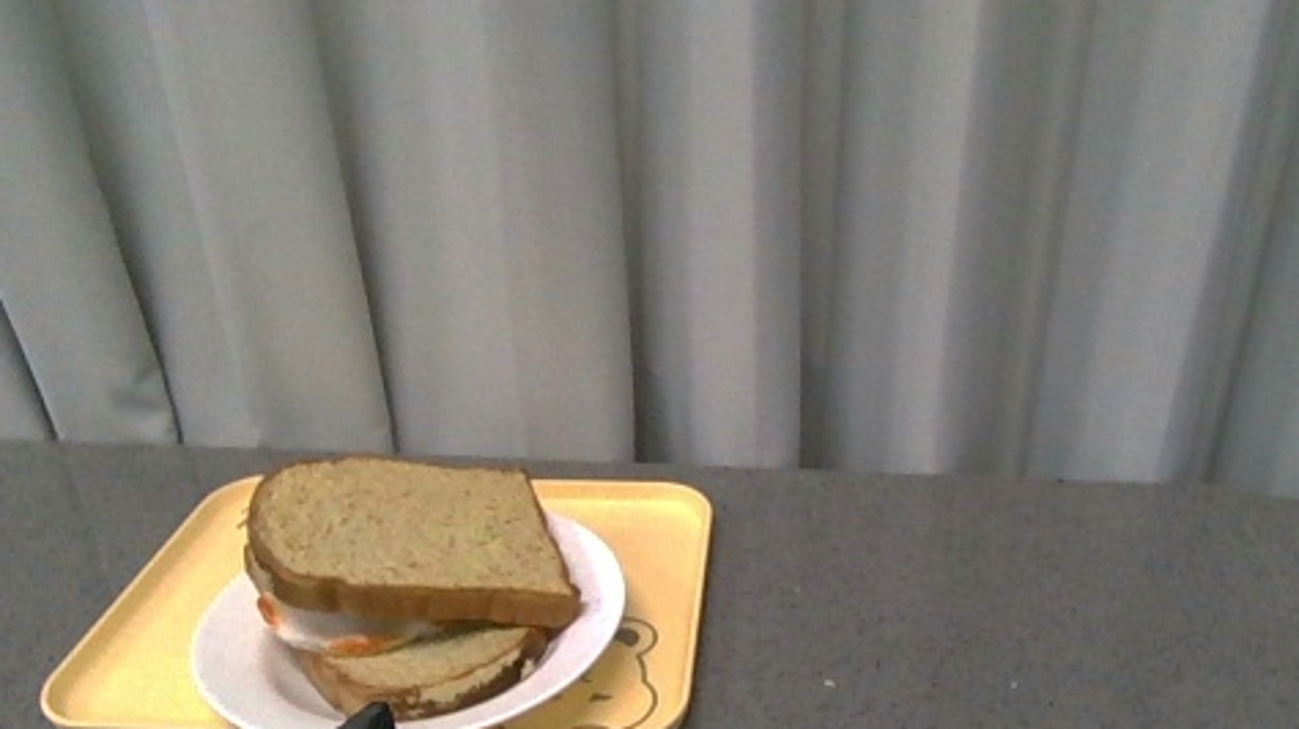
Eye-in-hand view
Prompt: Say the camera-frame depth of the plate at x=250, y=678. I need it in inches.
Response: approximately 19.5 in

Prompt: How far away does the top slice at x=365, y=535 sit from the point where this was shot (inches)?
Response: approximately 19.5 in

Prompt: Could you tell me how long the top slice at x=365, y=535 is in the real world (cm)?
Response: approximately 13.7 cm

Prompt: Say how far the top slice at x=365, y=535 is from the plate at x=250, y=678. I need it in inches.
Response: approximately 3.3 in

